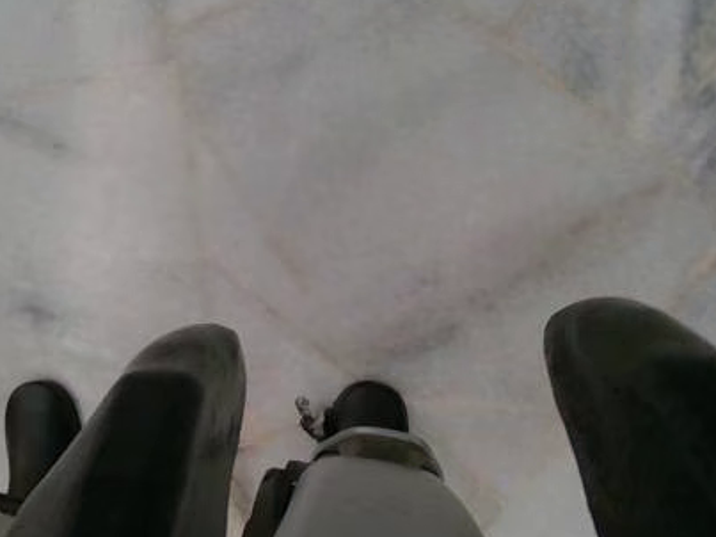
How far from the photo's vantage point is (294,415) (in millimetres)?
636

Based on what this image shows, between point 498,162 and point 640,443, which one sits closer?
point 640,443

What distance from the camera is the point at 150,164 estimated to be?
64.1 cm

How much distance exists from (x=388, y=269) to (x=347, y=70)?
0.175 m

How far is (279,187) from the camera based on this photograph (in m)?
0.637

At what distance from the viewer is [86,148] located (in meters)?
0.642

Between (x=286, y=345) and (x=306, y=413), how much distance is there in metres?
0.062

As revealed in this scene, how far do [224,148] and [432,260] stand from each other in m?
0.207

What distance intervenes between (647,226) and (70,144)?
50.6cm

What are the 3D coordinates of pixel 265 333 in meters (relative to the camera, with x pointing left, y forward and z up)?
(0.082, 0.636, -0.058)

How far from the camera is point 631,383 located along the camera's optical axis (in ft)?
0.264

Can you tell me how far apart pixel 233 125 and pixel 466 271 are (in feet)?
0.784

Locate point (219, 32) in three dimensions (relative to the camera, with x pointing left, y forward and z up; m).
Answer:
(0.123, 0.640, 0.207)

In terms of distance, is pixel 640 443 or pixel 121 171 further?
pixel 121 171

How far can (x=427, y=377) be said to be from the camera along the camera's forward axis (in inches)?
24.79

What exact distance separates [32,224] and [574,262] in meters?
0.480

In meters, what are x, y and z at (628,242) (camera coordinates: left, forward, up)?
(-0.222, 0.627, 0.020)

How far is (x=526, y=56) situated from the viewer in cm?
63.0

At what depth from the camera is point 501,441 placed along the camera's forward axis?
626mm

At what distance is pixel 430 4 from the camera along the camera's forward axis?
0.632 metres
